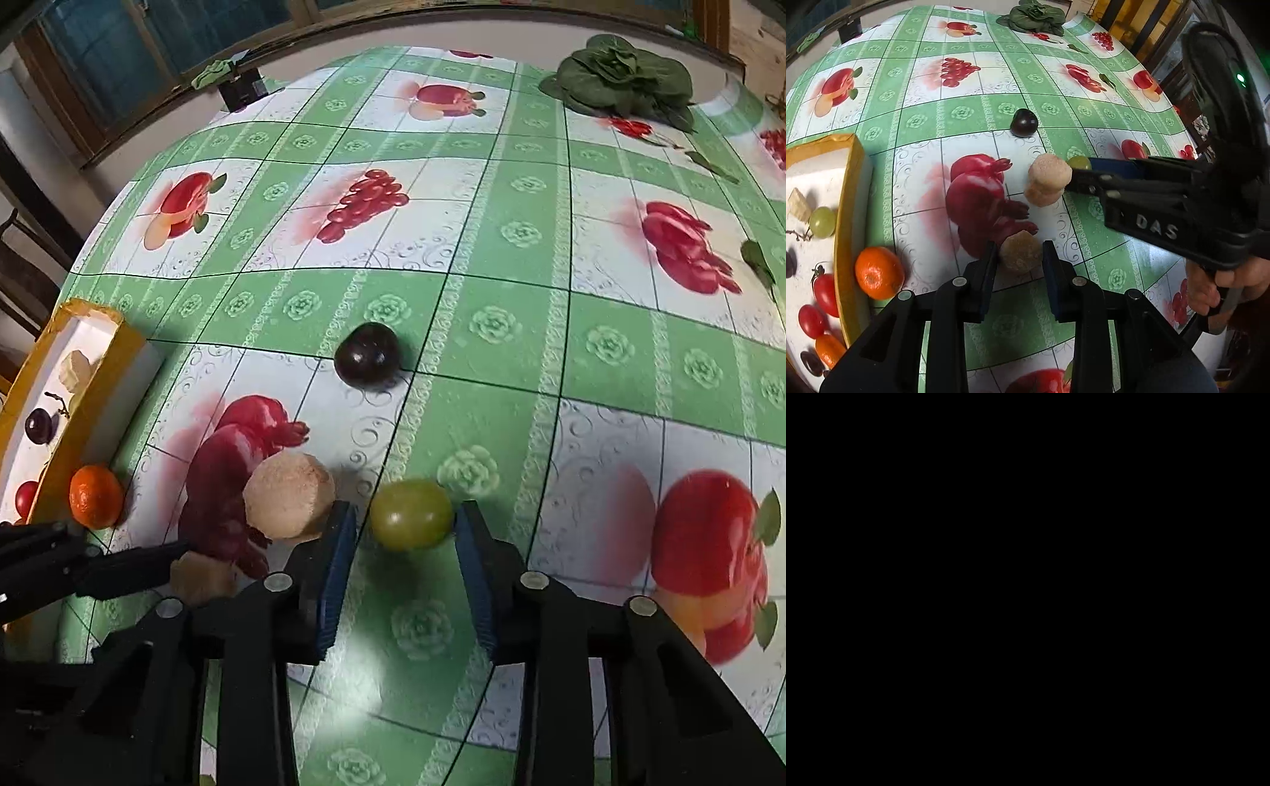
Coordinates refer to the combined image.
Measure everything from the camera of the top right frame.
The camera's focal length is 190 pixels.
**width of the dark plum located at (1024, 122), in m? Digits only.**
0.025

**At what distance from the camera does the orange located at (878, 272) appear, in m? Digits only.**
0.081

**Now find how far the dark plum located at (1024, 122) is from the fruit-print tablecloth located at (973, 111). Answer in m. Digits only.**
0.058

